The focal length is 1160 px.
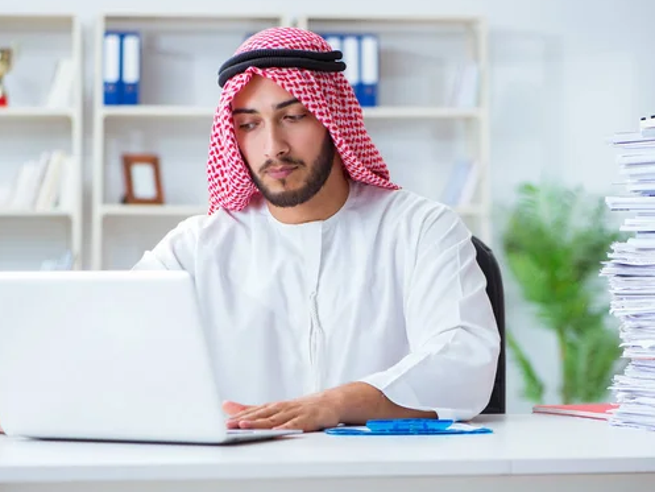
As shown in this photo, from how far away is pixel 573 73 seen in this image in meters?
5.47

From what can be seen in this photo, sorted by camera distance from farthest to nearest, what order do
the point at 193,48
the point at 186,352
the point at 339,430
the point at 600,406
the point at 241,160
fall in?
the point at 193,48 → the point at 241,160 → the point at 600,406 → the point at 339,430 → the point at 186,352

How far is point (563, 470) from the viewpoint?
3.94 ft

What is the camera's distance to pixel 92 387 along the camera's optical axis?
1339 mm

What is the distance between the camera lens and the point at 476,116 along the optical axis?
5.10 m

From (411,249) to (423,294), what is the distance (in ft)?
0.51

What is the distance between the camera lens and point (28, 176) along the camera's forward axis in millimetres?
4939

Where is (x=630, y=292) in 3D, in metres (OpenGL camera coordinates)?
(0.42, -0.06, -1.62)

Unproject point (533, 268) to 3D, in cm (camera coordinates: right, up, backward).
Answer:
(91, -10, -514)

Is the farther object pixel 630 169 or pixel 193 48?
pixel 193 48

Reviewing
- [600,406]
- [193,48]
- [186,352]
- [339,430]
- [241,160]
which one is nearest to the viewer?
[186,352]

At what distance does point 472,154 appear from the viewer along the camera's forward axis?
5.28m

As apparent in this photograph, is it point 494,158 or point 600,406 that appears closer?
point 600,406

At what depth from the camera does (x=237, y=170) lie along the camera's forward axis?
7.61 ft

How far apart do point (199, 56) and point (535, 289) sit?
1.84m

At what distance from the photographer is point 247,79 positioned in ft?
7.42

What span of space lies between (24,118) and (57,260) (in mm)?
648

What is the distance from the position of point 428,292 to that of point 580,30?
3679mm

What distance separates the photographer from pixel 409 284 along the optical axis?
224 centimetres

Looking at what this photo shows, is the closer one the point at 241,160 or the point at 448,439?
the point at 448,439

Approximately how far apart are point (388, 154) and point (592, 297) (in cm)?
113

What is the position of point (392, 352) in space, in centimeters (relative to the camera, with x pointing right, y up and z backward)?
(13, -21, -227)

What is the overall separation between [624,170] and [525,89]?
12.8 feet
